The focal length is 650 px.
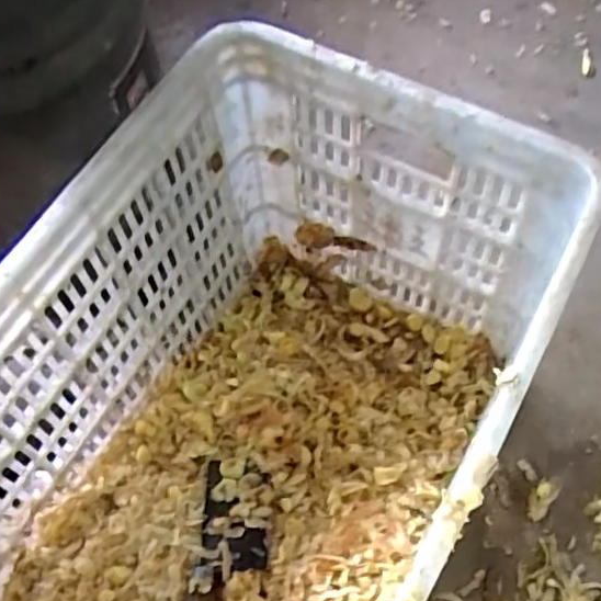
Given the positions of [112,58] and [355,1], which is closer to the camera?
[112,58]

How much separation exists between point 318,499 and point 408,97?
0.35 m

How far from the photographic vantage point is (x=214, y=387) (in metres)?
0.69

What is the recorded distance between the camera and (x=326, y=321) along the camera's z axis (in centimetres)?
76.8

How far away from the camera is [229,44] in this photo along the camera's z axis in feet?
2.08

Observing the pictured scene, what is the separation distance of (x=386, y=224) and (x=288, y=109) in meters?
0.14

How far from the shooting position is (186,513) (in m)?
0.59

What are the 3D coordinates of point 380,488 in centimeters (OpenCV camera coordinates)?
(7.7, 18.2, 59.8)

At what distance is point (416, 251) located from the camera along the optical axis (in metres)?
0.70

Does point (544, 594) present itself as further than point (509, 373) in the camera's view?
Yes

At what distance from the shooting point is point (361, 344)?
29.52 inches

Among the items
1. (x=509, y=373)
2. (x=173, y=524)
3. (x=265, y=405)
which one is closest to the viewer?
(x=509, y=373)

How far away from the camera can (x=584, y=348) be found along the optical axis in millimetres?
761

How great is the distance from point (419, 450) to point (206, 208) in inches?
12.50

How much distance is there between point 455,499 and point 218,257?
436 millimetres

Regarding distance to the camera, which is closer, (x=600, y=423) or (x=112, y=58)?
(x=112, y=58)

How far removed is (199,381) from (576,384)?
16.90 inches

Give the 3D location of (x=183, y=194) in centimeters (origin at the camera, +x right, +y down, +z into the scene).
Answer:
(-10.2, -8.3, 65.1)

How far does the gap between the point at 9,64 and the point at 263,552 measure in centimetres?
42.2

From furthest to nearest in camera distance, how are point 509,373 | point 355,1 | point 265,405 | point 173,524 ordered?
point 355,1
point 265,405
point 173,524
point 509,373

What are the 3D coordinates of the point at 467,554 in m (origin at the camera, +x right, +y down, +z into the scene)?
(0.173, 0.261, 0.617)

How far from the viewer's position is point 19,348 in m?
0.51

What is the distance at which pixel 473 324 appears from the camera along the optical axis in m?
0.73
